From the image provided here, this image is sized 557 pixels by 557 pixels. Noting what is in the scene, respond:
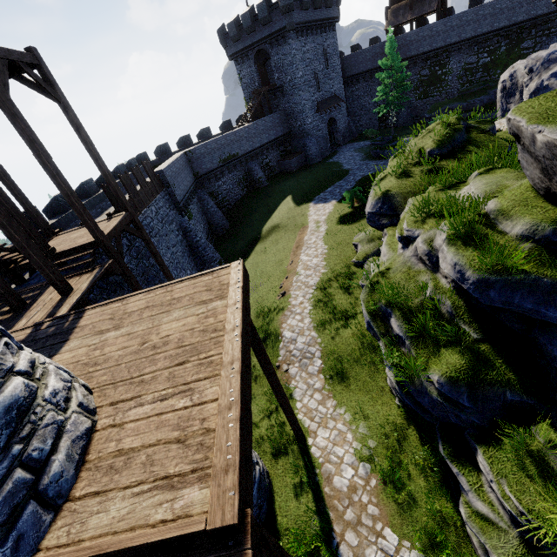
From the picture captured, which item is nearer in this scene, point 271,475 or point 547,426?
point 547,426

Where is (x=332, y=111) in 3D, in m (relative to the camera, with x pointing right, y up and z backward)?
(7.33, 22.83, -38.16)

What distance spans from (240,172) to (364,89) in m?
25.1

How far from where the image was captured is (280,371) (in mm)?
11633

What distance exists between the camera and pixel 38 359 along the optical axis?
411 centimetres

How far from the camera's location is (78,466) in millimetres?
3531

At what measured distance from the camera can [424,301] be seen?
721cm

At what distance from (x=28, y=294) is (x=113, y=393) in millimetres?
7947

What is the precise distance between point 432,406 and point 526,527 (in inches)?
86.3

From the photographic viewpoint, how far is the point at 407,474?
711cm

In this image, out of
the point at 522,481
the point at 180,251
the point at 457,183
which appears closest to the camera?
the point at 522,481

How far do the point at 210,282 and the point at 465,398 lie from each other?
5.86 metres

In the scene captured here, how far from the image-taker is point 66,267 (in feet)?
32.4

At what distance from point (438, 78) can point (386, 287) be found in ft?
138

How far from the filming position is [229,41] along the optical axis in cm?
3472

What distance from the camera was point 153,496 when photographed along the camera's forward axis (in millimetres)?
3027

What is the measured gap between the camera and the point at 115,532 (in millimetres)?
2865

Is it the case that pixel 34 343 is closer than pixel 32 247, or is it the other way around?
pixel 34 343

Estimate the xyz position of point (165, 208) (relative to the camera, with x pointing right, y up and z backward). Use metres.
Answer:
(-8.02, 4.99, -19.83)

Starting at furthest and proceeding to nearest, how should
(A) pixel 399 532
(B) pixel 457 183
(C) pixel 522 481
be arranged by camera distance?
1. (B) pixel 457 183
2. (A) pixel 399 532
3. (C) pixel 522 481

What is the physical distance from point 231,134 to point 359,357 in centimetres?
2864

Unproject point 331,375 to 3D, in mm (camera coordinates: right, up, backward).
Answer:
(1966, -3623, -10398)
